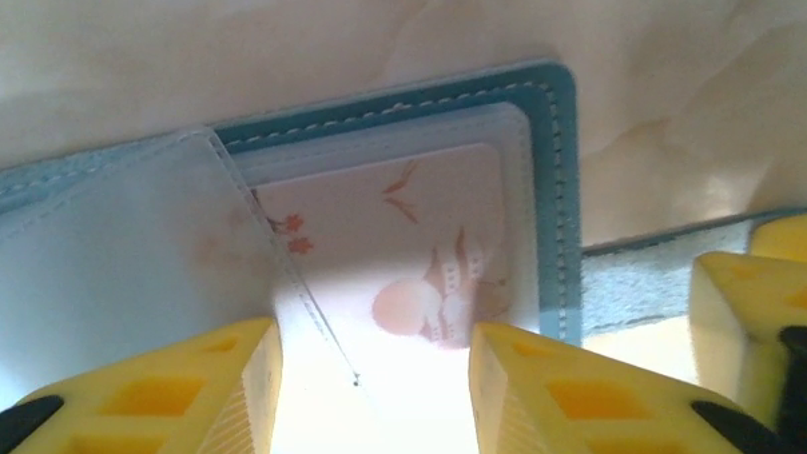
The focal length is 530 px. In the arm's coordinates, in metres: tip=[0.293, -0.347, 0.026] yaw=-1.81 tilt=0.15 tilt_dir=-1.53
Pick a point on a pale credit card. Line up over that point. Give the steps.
Pale credit card: at (420, 243)
Going straight down, the gripper lands at: (371, 325)
Error right in the image ≈ 0.008 m
Error up in the image ≈ 0.016 m
Image right, in the arm's axes = (cos(yaw), sin(yaw)) = (cos(-1.81), sin(-1.81)) = (-0.237, -0.972)
Image up, in the arm's axes = (-sin(yaw), cos(yaw)) = (0.972, -0.237)
Move = error right * image right + error up * image up = 0.008 * (-0.237, -0.972) + 0.016 * (0.972, -0.237) = (0.014, -0.012) m
Goal = tip + move = (0.293, -0.347) + (0.014, -0.012) = (0.307, -0.359) m
Distance to move = sqrt(0.014^2 + (-0.012)^2) = 0.018 m
Lined up before moving (within 0.02 m)? 0.018 < 0.02, so yes
